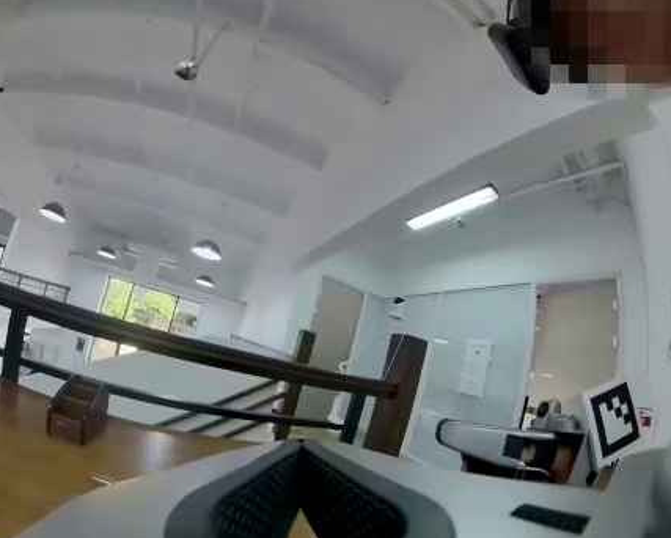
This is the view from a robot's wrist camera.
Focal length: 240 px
<question>How far are the surface at (436, 397) and the surface at (341, 145) from each other?</question>
<answer>~3.55 m.</answer>
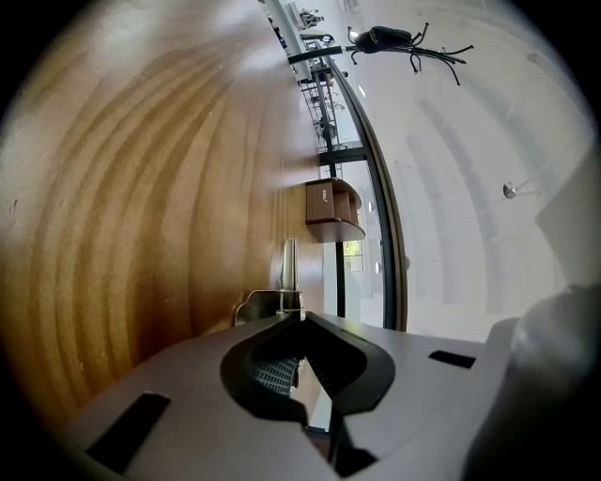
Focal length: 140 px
<question>How far are the surface at (379, 158) and the holder @ (331, 209) from each other?</question>
<answer>~0.50 m.</answer>
